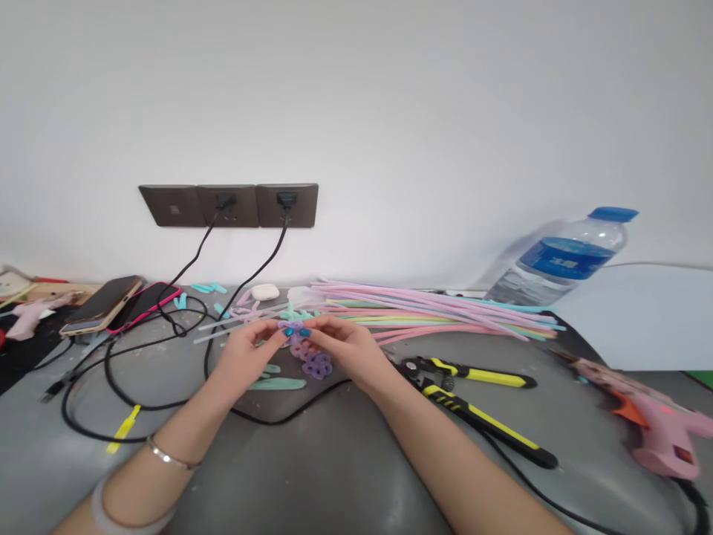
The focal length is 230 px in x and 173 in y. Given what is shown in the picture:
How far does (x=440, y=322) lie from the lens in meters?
0.422

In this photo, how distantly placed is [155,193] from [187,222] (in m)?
0.067

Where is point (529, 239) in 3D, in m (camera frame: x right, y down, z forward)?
(0.231, -0.053, 0.448)

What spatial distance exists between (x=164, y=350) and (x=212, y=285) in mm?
182

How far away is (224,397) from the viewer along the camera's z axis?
0.647 feet

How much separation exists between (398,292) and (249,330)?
255 millimetres

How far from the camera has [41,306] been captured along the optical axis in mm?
263

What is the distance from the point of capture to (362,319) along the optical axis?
1.319 ft

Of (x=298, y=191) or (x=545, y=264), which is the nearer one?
(x=298, y=191)

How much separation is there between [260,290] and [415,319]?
0.851 feet

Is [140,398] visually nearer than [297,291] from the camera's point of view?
Yes

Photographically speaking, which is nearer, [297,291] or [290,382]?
[290,382]

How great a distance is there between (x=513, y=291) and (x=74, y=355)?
71.8 cm

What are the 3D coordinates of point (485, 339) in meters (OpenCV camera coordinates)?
(0.177, 0.143, 0.435)

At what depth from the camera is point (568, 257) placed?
403 millimetres

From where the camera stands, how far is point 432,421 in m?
0.254

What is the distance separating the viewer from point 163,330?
306 millimetres

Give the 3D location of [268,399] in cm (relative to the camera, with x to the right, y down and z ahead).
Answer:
(-10.5, 21.9, 26.8)

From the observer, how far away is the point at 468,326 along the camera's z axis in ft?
1.366

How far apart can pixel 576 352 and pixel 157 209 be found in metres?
0.662

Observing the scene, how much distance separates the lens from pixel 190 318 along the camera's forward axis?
336mm
